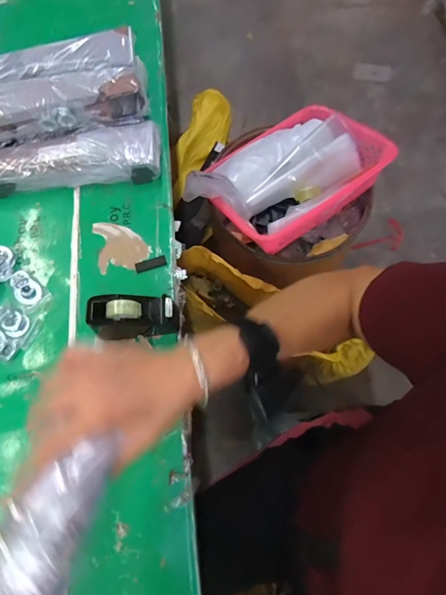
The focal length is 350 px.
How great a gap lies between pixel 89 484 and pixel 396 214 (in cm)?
127.3

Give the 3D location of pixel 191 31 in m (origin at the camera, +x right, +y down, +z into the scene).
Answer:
(-0.133, -1.123, 1.485)

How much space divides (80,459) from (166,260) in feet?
1.027

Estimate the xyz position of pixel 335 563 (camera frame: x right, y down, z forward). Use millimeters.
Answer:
(107, 253, 334)

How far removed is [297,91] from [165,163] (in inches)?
35.79

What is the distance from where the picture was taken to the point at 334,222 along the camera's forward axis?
0.774 m

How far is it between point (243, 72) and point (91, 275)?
1.333 meters

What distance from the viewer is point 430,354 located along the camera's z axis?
11.97 inches

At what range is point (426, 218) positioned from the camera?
1231 mm

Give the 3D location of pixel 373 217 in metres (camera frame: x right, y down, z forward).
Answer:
(0.536, -0.284, 1.250)

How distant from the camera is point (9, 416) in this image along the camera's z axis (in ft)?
1.562

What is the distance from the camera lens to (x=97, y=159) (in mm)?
551

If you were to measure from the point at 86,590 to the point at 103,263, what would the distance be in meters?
0.412

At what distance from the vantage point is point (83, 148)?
0.554 metres

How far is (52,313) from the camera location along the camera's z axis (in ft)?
1.700

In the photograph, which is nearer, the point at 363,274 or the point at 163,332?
the point at 363,274

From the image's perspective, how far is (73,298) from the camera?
0.523m

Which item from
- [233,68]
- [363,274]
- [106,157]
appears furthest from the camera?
[233,68]

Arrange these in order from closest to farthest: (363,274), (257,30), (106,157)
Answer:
(363,274), (106,157), (257,30)

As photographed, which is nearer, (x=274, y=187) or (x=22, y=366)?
(x=22, y=366)

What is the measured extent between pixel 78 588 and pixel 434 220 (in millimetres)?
1363

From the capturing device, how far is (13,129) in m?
0.549

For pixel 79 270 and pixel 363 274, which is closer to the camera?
pixel 363 274
